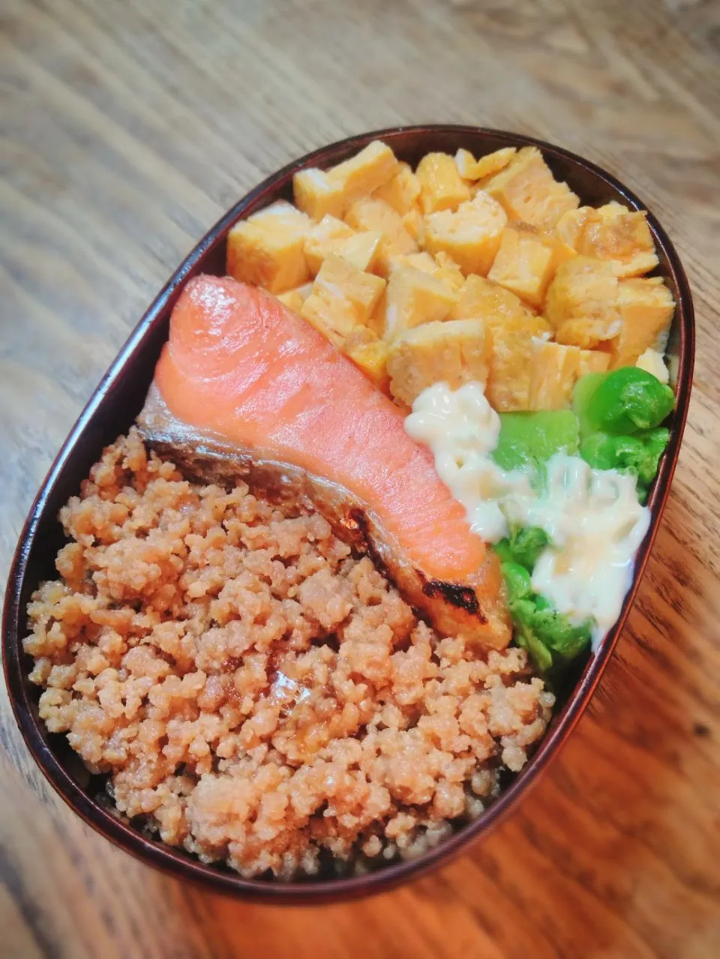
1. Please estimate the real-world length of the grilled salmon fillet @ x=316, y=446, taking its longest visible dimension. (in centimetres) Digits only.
10.3
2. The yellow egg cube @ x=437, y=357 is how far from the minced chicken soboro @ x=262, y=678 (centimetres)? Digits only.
8.0
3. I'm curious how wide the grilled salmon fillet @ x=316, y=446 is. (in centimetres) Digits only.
3.5
